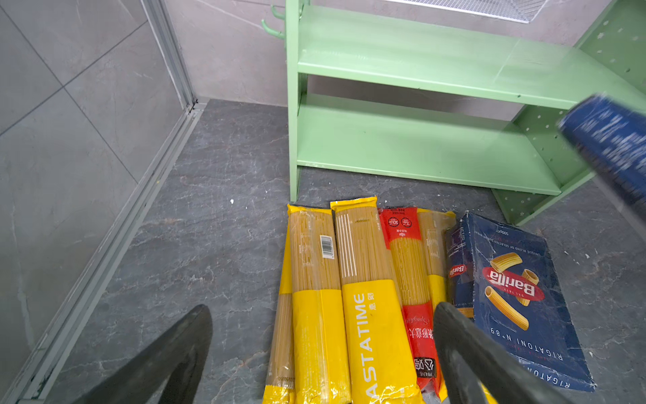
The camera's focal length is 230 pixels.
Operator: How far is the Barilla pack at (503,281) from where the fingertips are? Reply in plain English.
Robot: The gap is 37.1 cm.
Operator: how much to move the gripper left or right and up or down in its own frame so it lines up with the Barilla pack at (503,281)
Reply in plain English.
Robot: Shift 27.1 cm right and 17.3 cm down.
